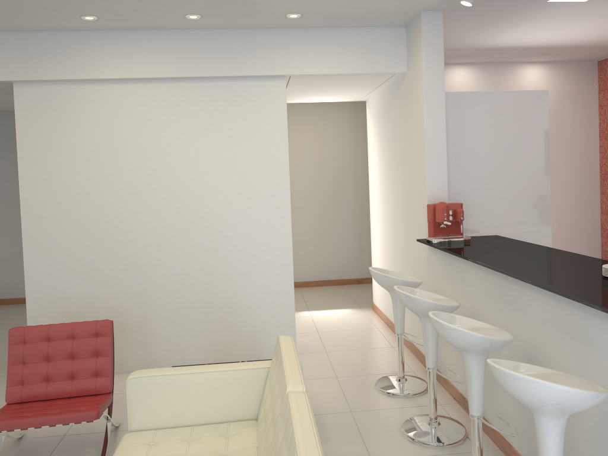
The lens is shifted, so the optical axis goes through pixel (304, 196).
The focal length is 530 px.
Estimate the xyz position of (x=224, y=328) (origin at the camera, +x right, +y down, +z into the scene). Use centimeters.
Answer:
(-77, 126, 505)

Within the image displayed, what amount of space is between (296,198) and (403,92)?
12.0 feet

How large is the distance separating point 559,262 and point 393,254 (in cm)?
267

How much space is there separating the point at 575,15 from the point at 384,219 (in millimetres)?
2821

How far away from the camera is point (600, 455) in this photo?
2.38m

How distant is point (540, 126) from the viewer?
488 cm

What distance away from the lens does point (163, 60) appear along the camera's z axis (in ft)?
15.8

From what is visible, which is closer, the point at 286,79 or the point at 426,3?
the point at 426,3

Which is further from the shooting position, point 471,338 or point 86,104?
point 86,104

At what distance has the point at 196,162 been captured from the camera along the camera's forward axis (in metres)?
4.97

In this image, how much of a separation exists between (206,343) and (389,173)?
2653mm

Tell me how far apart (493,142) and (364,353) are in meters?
2.41

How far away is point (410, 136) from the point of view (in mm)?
5030

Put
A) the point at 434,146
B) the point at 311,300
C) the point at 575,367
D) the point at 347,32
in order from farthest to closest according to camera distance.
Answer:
the point at 311,300 → the point at 347,32 → the point at 434,146 → the point at 575,367

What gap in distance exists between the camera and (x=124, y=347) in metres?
4.97

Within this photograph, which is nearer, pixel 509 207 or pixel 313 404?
pixel 313 404

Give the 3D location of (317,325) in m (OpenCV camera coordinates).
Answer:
(0.17, 1.55, 6.37)

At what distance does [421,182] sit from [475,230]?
27.0 inches

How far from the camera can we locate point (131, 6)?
4.15 m

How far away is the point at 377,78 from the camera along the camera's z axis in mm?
5321

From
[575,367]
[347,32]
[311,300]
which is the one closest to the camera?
[575,367]

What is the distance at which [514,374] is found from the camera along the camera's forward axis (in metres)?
2.01

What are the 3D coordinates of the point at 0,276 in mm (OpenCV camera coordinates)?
(-4701, 1239, 8135)
